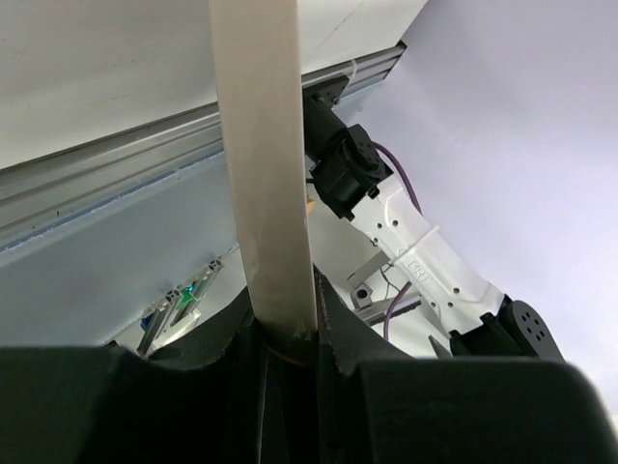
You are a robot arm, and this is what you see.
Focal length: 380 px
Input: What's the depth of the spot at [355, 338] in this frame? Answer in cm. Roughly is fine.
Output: 8 centimeters
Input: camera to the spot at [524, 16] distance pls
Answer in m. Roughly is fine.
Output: 0.53 meters
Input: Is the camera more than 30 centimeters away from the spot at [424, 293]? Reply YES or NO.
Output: YES
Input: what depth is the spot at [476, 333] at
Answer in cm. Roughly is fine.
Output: 43 centimeters
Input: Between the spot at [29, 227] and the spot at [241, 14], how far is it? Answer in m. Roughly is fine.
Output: 0.29 meters
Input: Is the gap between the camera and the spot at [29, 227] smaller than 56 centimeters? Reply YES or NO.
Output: YES
